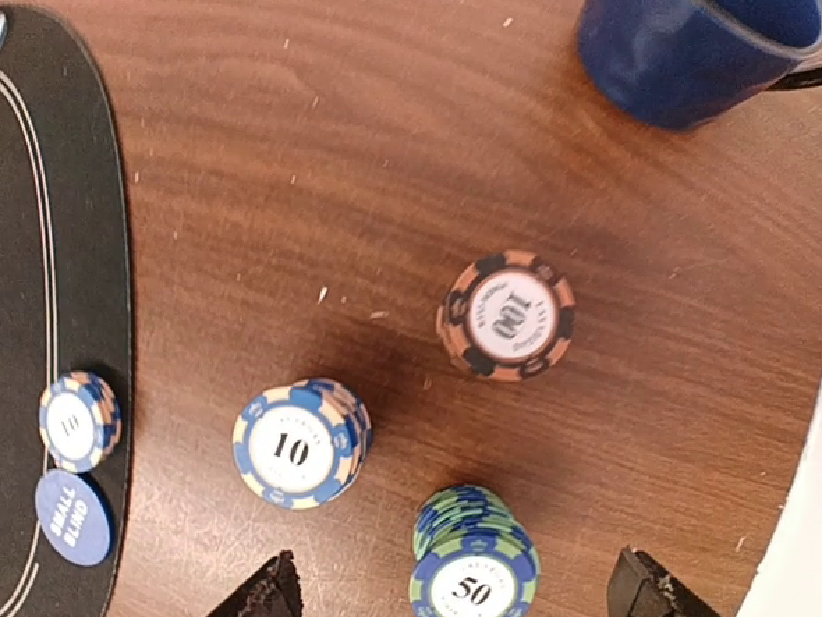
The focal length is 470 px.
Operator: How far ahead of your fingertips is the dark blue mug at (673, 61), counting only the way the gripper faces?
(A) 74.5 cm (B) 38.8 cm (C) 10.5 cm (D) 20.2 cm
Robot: C
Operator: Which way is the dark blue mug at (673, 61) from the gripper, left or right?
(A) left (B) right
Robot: B
